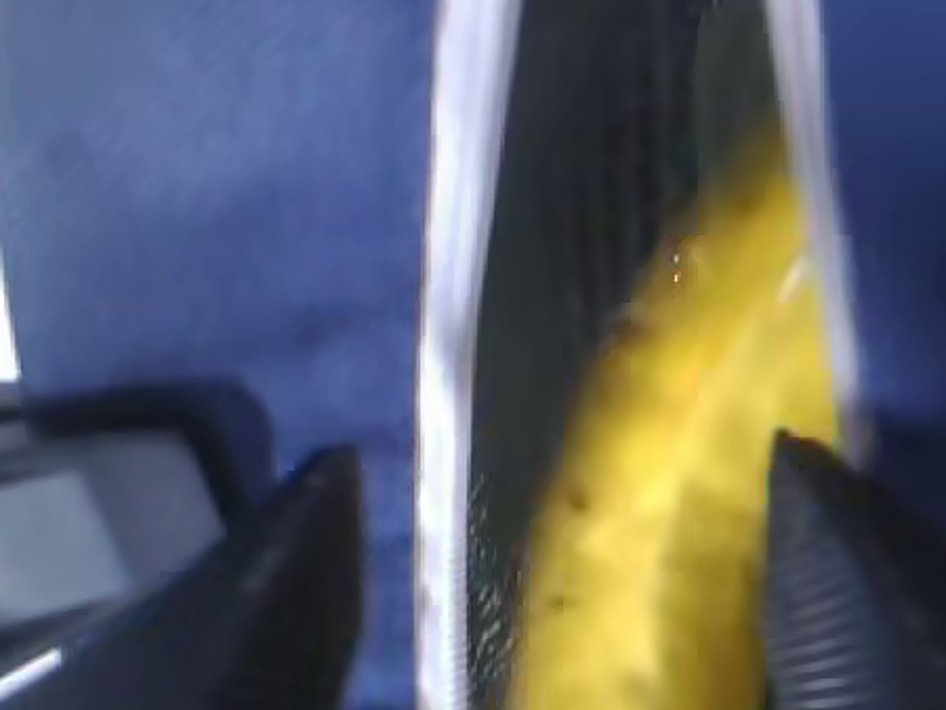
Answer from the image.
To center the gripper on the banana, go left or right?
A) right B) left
A) right
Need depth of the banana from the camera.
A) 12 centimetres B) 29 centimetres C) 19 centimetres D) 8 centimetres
A) 12 centimetres
